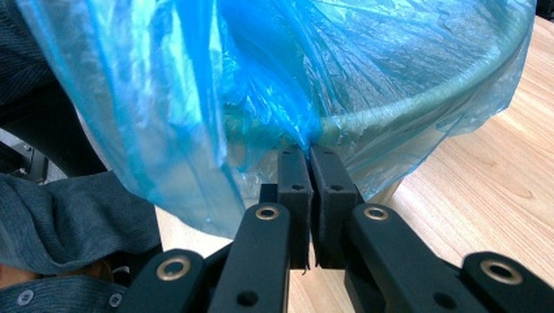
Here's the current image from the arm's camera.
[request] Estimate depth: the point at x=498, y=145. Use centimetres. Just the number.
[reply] 30.6
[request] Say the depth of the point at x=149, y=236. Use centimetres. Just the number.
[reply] 33.9
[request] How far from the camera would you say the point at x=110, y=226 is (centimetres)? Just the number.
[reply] 31.9
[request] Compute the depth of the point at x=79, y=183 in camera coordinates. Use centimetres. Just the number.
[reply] 37.2
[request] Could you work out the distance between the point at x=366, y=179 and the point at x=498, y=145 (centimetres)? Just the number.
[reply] 23.4
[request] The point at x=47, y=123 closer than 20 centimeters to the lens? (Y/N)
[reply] N
